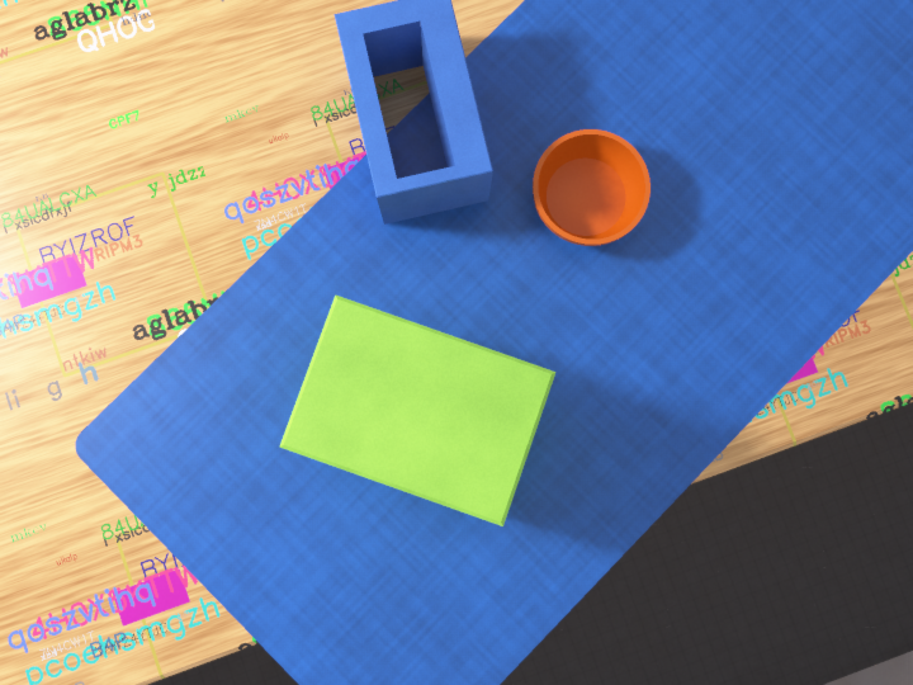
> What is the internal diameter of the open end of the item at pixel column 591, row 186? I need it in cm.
4.8 cm
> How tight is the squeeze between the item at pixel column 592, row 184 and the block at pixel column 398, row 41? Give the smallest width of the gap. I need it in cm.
1.9 cm
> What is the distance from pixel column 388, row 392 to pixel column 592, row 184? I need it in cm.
15.4 cm
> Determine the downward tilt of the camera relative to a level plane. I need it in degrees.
84°
